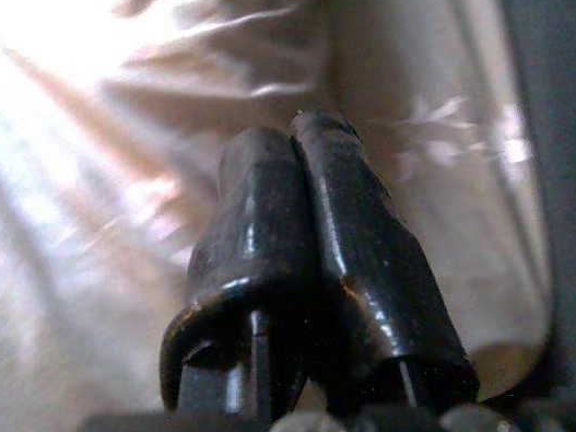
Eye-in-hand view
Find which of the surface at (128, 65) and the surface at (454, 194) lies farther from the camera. The surface at (454, 194)
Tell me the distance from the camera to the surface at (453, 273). 0.294m
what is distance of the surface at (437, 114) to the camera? 0.333m
